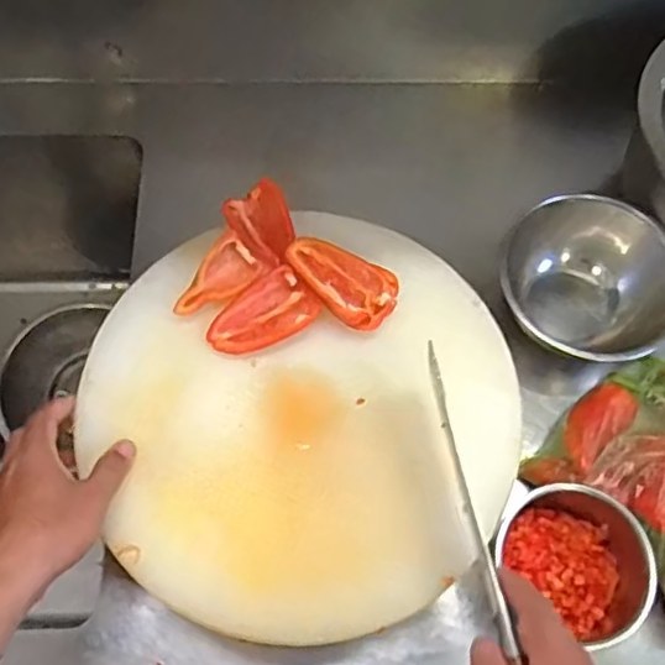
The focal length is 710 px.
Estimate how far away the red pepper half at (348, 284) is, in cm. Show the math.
Opposite edges: (285, 255), (395, 307)
Actual span ~ 10.4 cm
Apparent span = sqrt((395 - 285)**2 + (307 - 255)**2) = 122 px
Distance = focal length * actual span / apparent span = 710 * 10.4 / 122 = 60.5 cm
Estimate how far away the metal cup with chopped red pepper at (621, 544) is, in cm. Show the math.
Opposite edges: (513, 488), (648, 616)
Actual span ~ 14.7 cm
Apparent span = sqrt((648 - 513)**2 + (616 - 488)**2) = 186 px
Distance = focal length * actual span / apparent span = 710 * 14.7 / 186 = 56.1 cm
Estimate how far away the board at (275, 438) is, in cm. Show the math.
Opposite edges: (73, 427), (522, 427)
Actual span ~ 36.7 cm
Apparent span = 522 - 73 = 449 px
Distance = focal length * actual span / apparent span = 710 * 36.7 / 449 = 58.0 cm
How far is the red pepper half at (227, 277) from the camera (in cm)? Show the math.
Opposite edges: (242, 241), (175, 313)
Actual span ~ 8.4 cm
Apparent span = sqrt((242 - 175)**2 + (313 - 241)**2) = 98 px
Distance = focal length * actual span / apparent span = 710 * 8.4 / 98 = 60.9 cm
